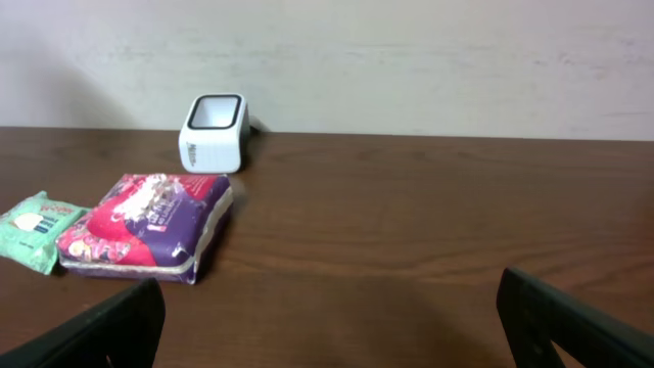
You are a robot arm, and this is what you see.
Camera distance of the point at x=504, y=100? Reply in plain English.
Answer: That's 54.3 centimetres.
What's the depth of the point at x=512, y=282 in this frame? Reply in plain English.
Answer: Maybe 8.9 centimetres.
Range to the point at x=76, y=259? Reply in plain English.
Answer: The camera is 30.1 centimetres from the point at x=76, y=259.
